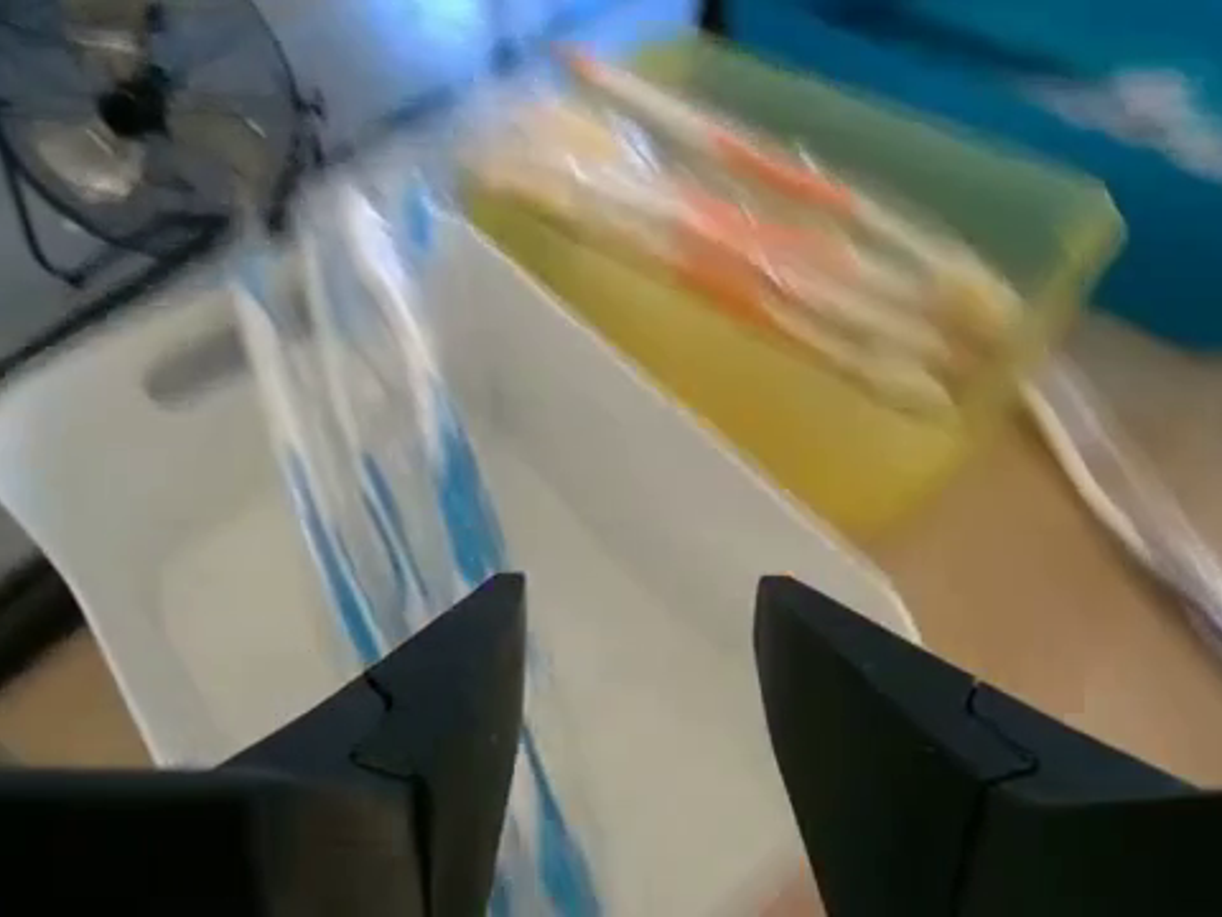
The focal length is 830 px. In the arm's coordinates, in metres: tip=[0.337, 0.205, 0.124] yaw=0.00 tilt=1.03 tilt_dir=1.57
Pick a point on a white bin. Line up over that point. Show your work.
White bin: pixel (123, 454)
Where the gripper would land: (609, 858)
Error right in the image ≈ -0.133 m
Error up in the image ≈ 0.092 m
Image right, in the arm's axes = (cos(yaw), sin(yaw)) = (cos(0.00), sin(0.00)) = (1.000, 0.000)
Image up, in the arm's axes = (-sin(yaw), cos(yaw)) = (0.000, 1.000)
Move = error right * image right + error up * image up = -0.133 * (1.000, 0.000) + 0.092 * (0.000, 1.000) = (-0.133, 0.092) m
New position = tip + move = (0.337, 0.205) + (-0.133, 0.092) = (0.204, 0.297) m
Distance to move = sqrt((-0.133)^2 + 0.092^2) = 0.162 m
Lined up already (within 0.02 m)? 0.162 >= 0.02, so no
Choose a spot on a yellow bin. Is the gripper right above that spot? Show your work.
Yellow bin: pixel (851, 454)
Where the gripper would land: (609, 858)
Error right in the image ≈ 0.072 m
Error up in the image ≈ 0.098 m
Image right, in the arm's axes = (cos(yaw), sin(yaw)) = (cos(0.00), sin(0.00)) = (1.000, 0.000)
Image up, in the arm's axes = (-sin(yaw), cos(yaw)) = (0.000, 1.000)
Move = error right * image right + error up * image up = 0.072 * (1.000, 0.000) + 0.098 * (0.000, 1.000) = (0.072, 0.098) m
New position = tip + move = (0.337, 0.205) + (0.072, 0.098) = (0.409, 0.303) m
Distance to move = sqrt(0.072^2 + 0.098^2) = 0.122 m
Lined up (within 0.02 m)? 0.122 >= 0.02, so no
